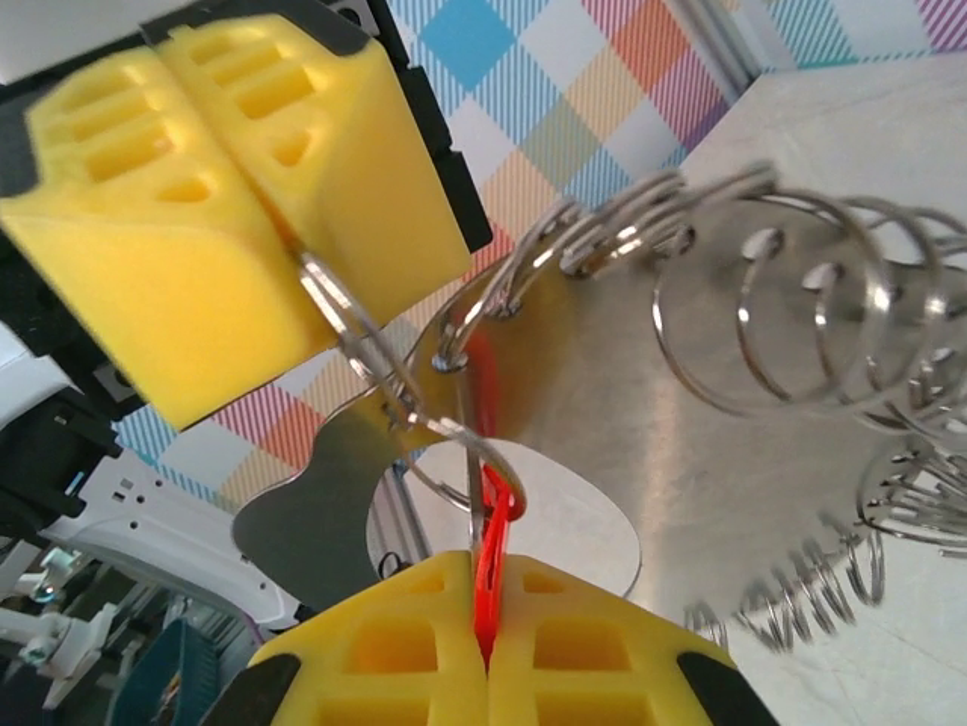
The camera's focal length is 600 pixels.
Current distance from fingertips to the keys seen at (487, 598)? 2.2 cm.
